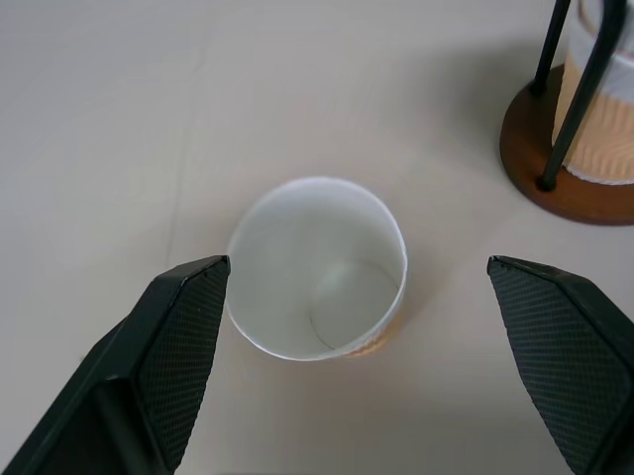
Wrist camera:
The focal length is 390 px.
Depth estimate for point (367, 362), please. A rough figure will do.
8 inches.
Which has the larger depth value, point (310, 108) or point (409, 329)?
Point (310, 108).
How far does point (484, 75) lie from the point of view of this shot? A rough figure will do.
10 inches.
